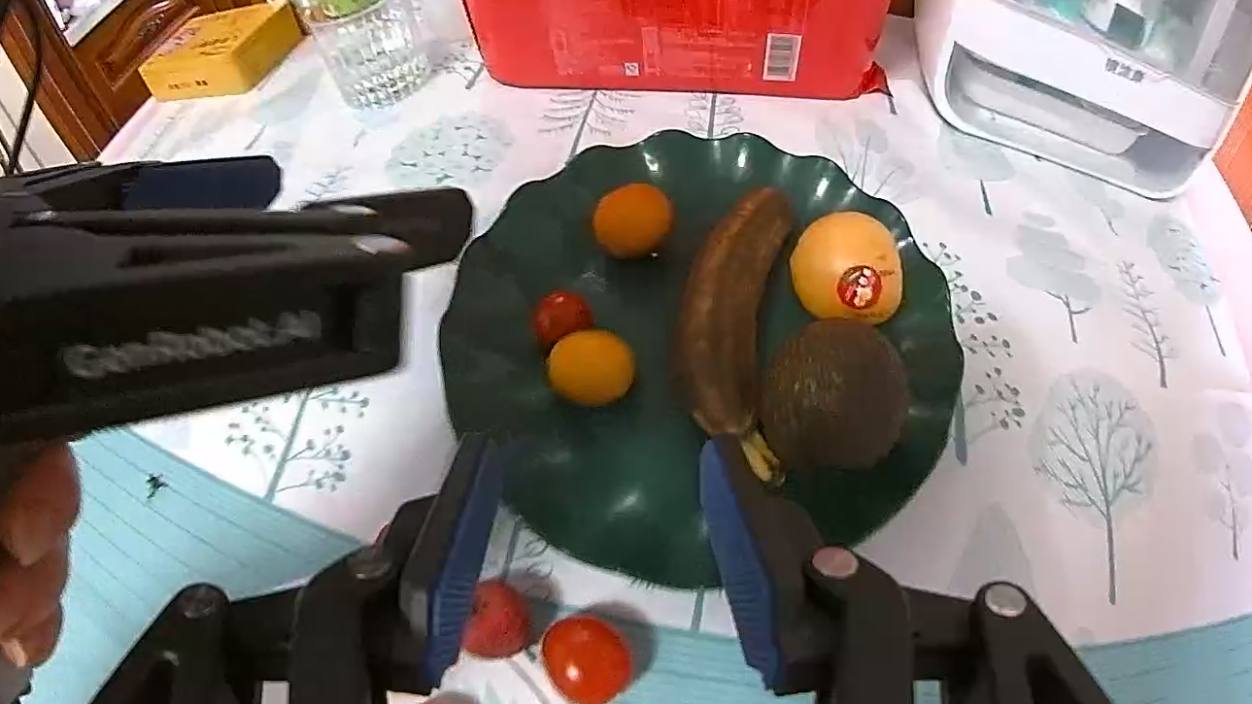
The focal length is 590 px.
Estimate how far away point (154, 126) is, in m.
0.47
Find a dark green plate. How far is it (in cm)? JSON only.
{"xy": [625, 511], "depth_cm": 22.8}
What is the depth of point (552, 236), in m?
0.31
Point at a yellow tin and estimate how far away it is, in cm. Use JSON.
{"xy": [222, 48], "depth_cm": 45.0}
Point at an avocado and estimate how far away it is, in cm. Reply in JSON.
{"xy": [832, 395], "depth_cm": 19.9}
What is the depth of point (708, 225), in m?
0.31
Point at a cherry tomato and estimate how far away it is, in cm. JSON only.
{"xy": [561, 316], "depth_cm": 26.5}
